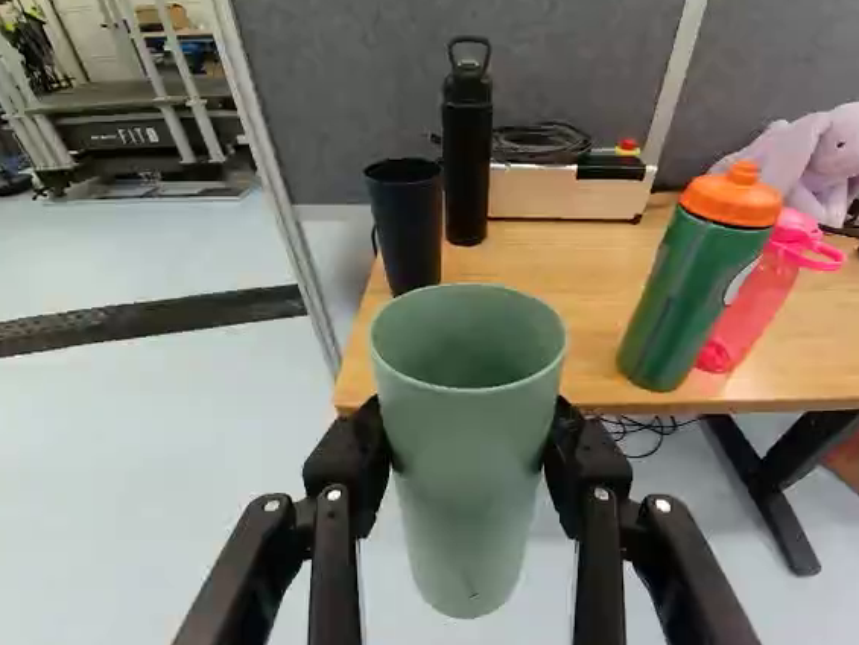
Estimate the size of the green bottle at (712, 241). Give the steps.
Actual span: about 21.8 cm
Edges: (644, 386), (750, 162)
Apparent span = sqrt((750 - 644)^2 + (386 - 162)^2) = 248 px
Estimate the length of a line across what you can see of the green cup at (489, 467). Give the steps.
Actual span: about 16.2 cm
Edges: (458, 285), (511, 591)
Apparent span = sqrt((511 - 458)^2 + (591 - 285)^2) = 311 px
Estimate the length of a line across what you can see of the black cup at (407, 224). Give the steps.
Actual span: about 7.7 cm
Edges: (377, 230), (441, 218)
Apparent span = sqrt((441 - 377)^2 + (230 - 218)^2) = 65 px
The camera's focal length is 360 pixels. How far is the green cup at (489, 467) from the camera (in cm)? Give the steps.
Depth = focal length * actual span / apparent span = 360 * 16.2 / 311 = 18.8 cm
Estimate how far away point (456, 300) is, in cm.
17.8
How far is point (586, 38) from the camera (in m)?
0.679
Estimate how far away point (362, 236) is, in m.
0.944
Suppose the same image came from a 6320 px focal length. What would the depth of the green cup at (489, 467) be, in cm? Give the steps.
Depth = focal length * actual span / apparent span = 6320 * 16.2 / 311 = 329.2 cm
